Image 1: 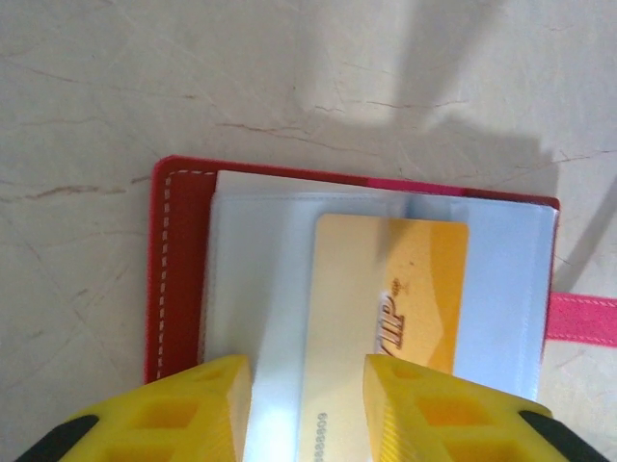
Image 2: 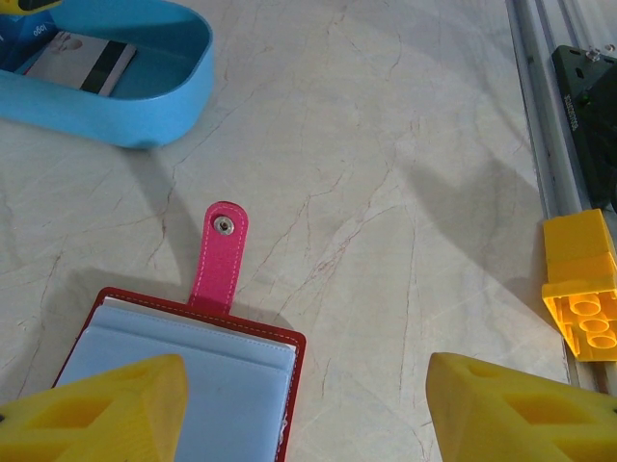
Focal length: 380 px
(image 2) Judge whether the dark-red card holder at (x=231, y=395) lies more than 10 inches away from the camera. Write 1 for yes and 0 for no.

0

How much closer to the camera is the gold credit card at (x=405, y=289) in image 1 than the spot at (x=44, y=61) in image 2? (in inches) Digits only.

5.9

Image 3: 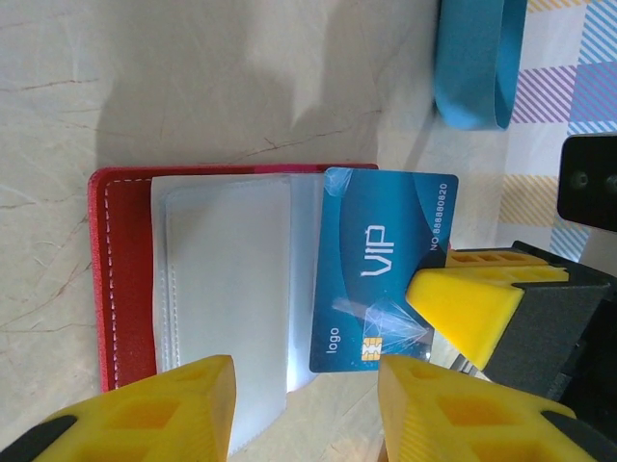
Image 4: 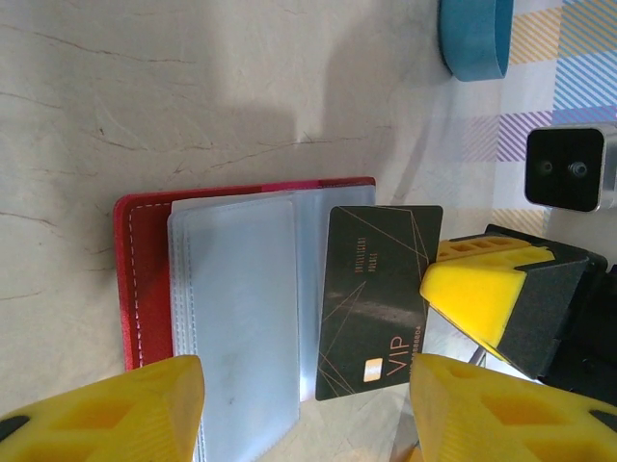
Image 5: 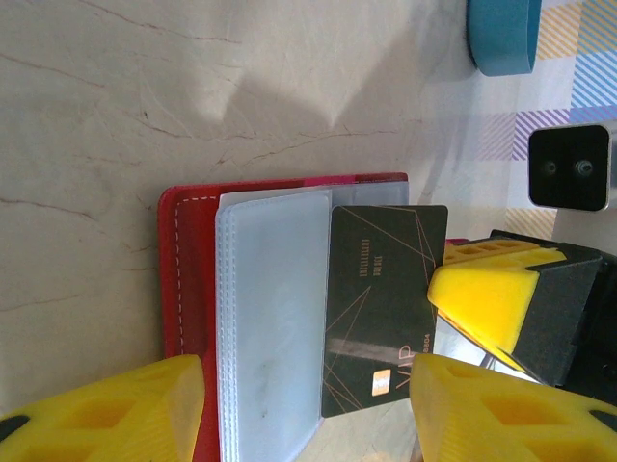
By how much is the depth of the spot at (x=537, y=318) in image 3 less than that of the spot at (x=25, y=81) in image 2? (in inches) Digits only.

2.3

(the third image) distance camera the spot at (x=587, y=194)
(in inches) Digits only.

6.8

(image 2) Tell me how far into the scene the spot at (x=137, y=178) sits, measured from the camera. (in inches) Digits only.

9.0

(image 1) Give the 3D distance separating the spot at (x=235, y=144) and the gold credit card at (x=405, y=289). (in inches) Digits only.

2.5

